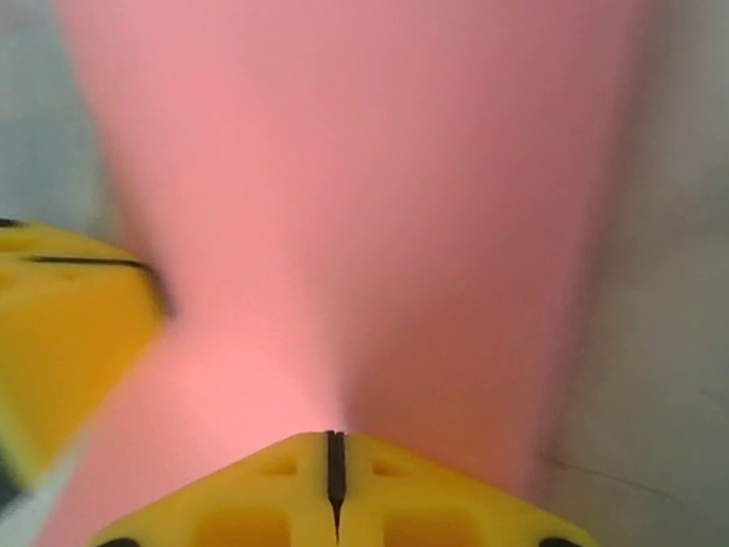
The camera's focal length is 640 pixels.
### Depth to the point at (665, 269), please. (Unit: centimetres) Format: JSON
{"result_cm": 6.5}

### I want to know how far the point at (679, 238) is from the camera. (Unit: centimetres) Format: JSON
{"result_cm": 6.4}

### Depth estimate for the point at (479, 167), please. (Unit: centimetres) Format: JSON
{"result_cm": 7.4}

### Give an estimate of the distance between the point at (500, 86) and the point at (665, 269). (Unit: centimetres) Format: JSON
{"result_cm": 2.6}

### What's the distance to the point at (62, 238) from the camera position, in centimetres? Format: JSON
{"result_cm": 13.6}

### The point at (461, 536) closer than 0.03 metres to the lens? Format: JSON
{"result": false}

